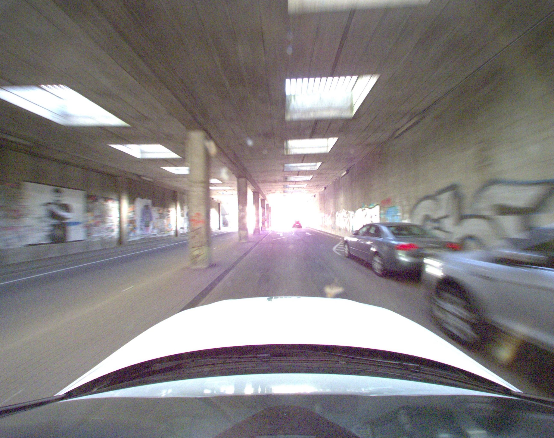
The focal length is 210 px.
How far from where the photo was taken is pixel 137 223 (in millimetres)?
15323

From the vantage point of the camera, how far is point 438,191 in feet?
20.7

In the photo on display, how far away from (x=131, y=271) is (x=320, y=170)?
41.0 ft

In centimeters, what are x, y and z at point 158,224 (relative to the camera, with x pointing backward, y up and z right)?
(-1776, -55, -1049)

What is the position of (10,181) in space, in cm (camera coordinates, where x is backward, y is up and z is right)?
(-820, 140, -1070)

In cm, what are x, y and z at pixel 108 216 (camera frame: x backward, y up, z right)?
(-1273, 8, -1060)

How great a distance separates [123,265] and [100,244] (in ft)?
21.6

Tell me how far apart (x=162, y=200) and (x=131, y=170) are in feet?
16.5

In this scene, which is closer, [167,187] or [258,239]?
[258,239]

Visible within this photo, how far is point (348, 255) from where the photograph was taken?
8091 millimetres

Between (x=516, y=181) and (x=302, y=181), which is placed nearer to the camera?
(x=516, y=181)

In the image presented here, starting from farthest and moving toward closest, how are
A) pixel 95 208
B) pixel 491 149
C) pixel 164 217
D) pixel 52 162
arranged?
pixel 164 217
pixel 95 208
pixel 52 162
pixel 491 149

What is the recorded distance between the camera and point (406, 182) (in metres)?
8.04

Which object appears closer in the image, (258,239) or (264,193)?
(258,239)

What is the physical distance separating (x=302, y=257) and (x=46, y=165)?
12285 mm

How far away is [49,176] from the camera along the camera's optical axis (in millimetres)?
9562

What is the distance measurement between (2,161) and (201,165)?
8504mm

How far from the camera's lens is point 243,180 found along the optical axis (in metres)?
13.4

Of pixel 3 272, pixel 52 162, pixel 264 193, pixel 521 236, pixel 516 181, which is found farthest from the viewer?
pixel 264 193

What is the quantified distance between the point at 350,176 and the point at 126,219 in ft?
50.8

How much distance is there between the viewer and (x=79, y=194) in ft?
35.9

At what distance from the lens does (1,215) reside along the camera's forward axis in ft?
26.0

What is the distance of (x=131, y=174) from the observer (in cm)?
1443
